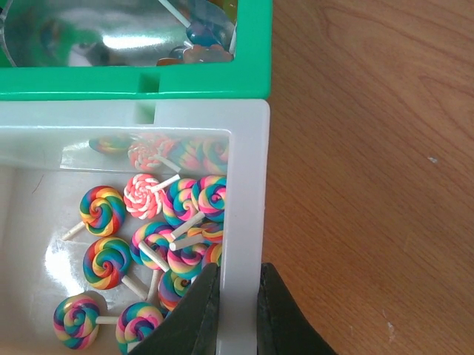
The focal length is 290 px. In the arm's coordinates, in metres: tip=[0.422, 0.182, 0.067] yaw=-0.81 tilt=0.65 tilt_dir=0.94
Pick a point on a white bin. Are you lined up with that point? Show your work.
White bin: pixel (49, 166)
Spot straight below the gripper: (240, 279)
Gap right in the image: about -0.113 m
Gap up in the image: about 0.051 m
Image right, in the arm's axes = (cos(yaw), sin(yaw)) = (cos(-0.81), sin(-0.81)) = (0.689, -0.724)
Image up, in the arm's axes = (-sin(yaw), cos(yaw)) = (0.724, 0.689)
Move = gap right * image right + gap up * image up = -0.113 * (0.689, -0.724) + 0.051 * (0.724, 0.689) = (-0.041, 0.117) m
Target = tip + move = (0.422, 0.182) + (-0.041, 0.117) = (0.381, 0.299) m
Distance to move = sqrt((-0.041)^2 + 0.117^2) = 0.124 m
Lined up (within 0.02 m)? 0.124 >= 0.02, so no
